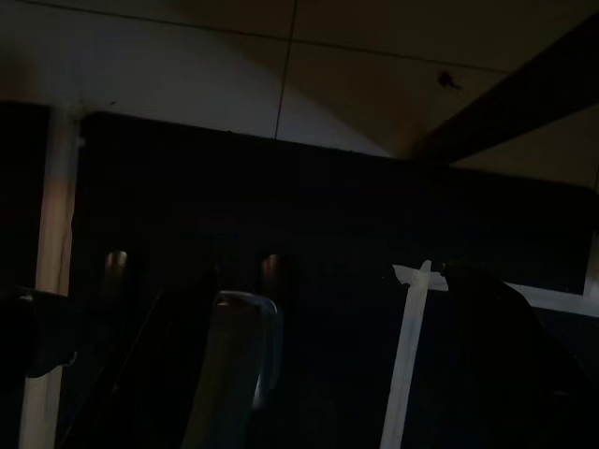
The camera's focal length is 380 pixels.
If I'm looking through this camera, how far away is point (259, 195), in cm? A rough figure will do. 68 centimetres
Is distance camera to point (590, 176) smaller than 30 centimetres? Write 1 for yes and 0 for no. 0
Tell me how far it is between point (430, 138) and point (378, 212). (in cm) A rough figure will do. 16 centimetres
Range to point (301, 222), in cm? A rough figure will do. 68 centimetres
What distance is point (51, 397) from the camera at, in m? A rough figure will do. 0.70 metres
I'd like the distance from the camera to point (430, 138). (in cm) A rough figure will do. 58 centimetres
